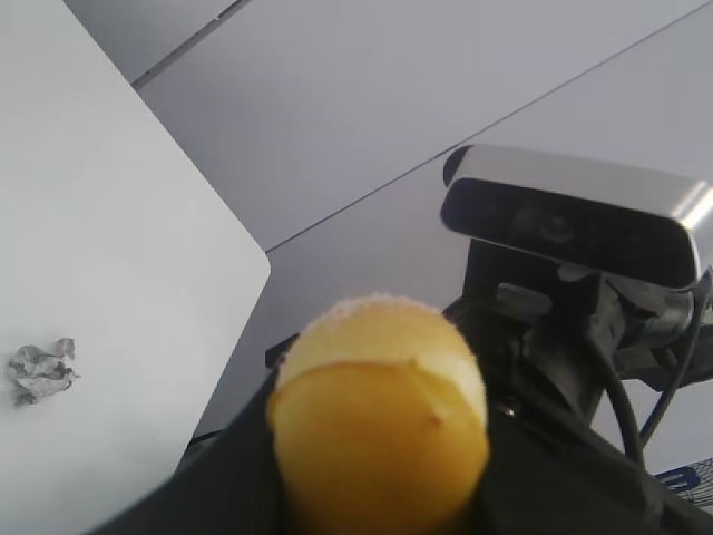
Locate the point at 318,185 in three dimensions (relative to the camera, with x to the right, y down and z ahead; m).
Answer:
(-0.072, -0.116, 0.991)

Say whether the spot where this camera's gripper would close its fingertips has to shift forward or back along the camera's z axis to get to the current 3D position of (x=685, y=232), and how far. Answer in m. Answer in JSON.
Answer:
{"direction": "forward", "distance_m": 0.046}

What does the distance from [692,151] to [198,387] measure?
31.92 inches

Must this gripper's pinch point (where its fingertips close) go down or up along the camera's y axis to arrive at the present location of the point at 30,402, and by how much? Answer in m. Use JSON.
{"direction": "down", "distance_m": 0.077}

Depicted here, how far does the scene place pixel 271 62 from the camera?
0.88m

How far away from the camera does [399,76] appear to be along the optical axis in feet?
2.86

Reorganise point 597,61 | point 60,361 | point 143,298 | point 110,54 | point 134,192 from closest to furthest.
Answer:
1. point 60,361
2. point 143,298
3. point 134,192
4. point 597,61
5. point 110,54

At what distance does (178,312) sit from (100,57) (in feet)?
1.04

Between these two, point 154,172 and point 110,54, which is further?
point 110,54

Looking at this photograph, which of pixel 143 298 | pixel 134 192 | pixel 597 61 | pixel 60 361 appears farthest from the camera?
pixel 597 61

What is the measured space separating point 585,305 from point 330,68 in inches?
29.73

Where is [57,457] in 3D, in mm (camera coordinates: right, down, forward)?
(-213, 147, 391)

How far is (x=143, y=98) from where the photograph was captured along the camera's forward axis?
3.096ft

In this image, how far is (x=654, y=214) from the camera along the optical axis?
169 mm

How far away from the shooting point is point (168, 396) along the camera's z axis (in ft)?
1.65

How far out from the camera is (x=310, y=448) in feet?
0.24

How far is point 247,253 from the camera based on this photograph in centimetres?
71.6

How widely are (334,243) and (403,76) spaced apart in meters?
0.34

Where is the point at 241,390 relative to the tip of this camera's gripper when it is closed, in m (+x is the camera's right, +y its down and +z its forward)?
(-0.271, 0.292, 1.144)

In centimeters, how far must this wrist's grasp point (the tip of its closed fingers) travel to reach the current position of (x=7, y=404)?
36.2

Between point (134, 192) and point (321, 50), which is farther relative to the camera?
point (321, 50)

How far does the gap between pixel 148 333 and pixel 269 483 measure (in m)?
0.48

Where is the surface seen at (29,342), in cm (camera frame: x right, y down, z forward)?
(-24.5, 6.9, 41.2)

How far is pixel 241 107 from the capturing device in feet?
3.04

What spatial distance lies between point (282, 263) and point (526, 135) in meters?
0.51

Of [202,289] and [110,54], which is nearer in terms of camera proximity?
[202,289]

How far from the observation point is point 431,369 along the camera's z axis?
0.236 feet
